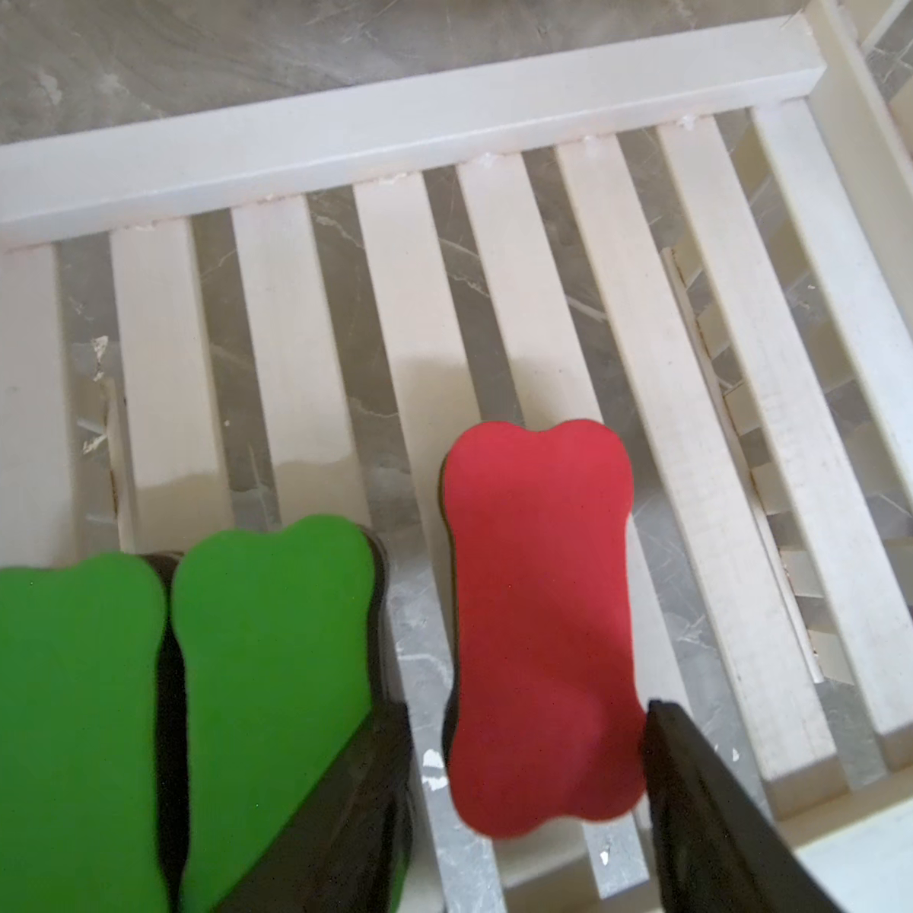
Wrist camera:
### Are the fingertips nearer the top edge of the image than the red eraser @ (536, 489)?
No.

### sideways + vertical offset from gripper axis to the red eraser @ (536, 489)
It's 4 millimeters to the right and 34 millimeters up.

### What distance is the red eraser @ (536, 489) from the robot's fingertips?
43 millimeters away.

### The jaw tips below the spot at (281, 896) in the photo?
No.

